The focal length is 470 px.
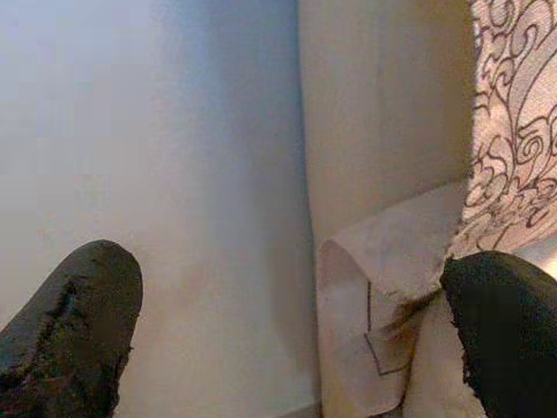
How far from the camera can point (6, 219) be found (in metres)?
0.454

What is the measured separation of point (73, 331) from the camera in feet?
0.222

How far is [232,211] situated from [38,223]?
206 millimetres

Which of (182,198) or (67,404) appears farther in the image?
(182,198)

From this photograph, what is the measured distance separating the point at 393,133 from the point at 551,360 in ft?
0.975

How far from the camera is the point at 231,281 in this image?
59.9cm

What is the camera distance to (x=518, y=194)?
0.244 meters

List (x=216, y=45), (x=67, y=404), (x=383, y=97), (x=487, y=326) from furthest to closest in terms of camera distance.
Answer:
(x=216, y=45)
(x=383, y=97)
(x=487, y=326)
(x=67, y=404)

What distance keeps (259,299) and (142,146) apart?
276 millimetres

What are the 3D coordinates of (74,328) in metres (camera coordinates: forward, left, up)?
(0.068, 0.031, -0.018)

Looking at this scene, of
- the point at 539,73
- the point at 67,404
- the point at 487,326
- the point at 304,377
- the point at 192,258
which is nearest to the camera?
the point at 67,404

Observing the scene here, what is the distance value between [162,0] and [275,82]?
0.132 meters

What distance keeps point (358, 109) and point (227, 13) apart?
0.518ft

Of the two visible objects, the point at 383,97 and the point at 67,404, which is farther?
the point at 383,97

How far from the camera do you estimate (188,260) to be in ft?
1.829

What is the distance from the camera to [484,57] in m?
0.187

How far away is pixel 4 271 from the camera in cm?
48.2

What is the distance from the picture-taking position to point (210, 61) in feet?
1.460

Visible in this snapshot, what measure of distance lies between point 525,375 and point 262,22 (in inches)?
16.60

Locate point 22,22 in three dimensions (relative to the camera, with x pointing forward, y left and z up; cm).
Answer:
(37.3, 20.7, 15.1)

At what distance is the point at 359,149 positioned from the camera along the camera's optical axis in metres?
0.388

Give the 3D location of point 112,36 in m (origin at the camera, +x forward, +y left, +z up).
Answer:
(0.403, 0.144, 0.149)

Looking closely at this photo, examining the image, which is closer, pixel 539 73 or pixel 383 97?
pixel 539 73
